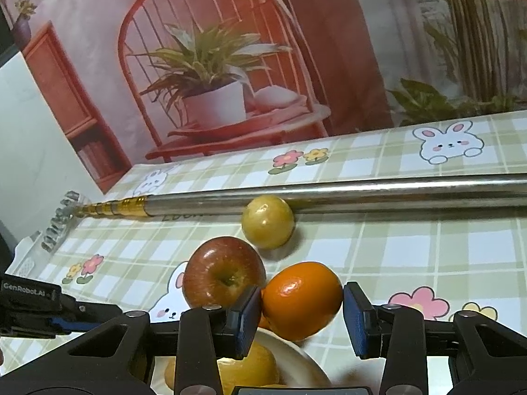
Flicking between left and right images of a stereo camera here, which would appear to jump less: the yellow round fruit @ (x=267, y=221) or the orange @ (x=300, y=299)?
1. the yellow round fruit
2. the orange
1.
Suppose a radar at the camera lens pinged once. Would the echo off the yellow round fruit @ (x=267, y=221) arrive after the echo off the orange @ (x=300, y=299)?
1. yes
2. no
1.
